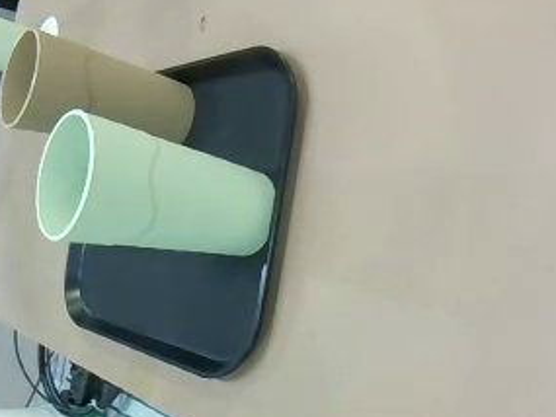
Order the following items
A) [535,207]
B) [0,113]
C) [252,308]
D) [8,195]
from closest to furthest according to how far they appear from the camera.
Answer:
[535,207], [252,308], [0,113], [8,195]

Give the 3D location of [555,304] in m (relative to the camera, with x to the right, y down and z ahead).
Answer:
(0.145, 0.046, 0.347)

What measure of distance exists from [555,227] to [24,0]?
996 mm

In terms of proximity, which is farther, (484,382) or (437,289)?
(437,289)

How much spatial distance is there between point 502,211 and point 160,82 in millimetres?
339

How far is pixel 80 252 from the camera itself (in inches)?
29.99

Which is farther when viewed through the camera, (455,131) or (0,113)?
(0,113)

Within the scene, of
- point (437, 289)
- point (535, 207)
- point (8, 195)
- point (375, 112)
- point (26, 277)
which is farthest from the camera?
point (8, 195)

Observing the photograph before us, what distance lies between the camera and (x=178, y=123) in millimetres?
620

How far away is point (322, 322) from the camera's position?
1.539 feet

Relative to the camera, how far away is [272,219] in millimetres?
514

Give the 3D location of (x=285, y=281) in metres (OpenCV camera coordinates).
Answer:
(0.006, 0.052, 0.505)

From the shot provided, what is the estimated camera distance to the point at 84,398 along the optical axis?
94.6 cm

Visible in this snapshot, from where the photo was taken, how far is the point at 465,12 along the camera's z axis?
1.393 feet

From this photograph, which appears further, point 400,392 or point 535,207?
point 400,392

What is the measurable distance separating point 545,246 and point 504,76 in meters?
0.103

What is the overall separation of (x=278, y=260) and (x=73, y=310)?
1.032 feet

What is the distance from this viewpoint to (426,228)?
42.1 cm

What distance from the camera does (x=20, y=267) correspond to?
2.950 feet

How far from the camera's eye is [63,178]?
1.569 feet

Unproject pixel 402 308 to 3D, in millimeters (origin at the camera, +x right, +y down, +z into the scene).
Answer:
(76, 59, 422)

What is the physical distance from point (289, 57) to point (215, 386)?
26.5 cm

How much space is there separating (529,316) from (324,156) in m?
0.197
